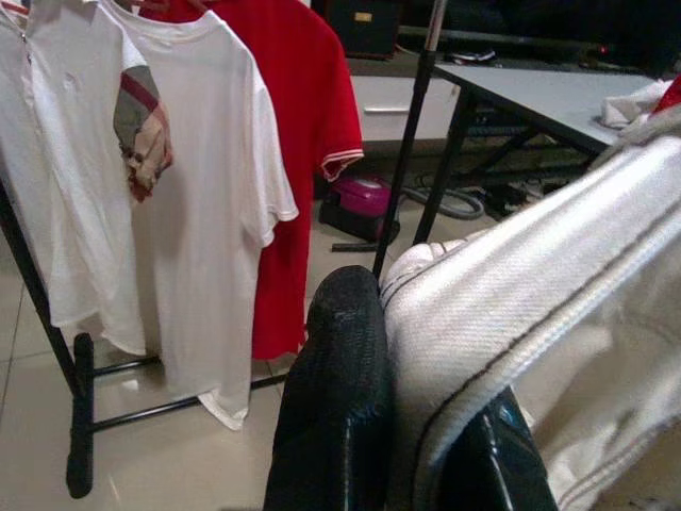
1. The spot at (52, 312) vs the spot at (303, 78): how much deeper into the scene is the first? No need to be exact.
5 in
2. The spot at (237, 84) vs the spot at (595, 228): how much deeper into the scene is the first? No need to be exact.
19 in
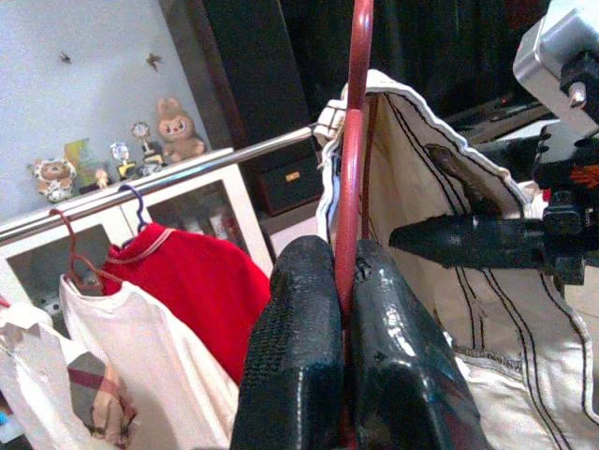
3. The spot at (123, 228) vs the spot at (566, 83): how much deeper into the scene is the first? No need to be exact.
34 in
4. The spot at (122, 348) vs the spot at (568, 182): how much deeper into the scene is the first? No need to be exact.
17 in
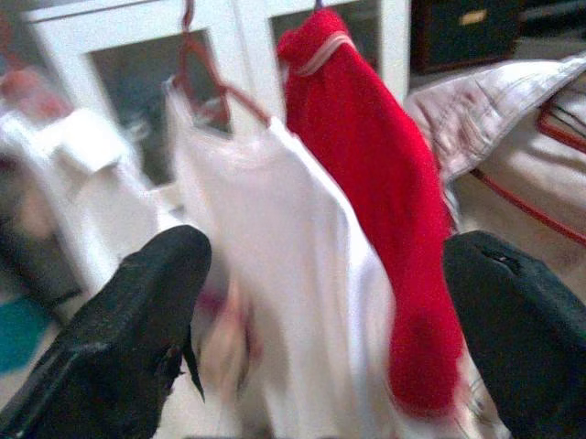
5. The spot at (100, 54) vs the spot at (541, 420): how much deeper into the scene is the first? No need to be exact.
24 in
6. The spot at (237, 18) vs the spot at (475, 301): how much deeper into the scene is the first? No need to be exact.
23 in
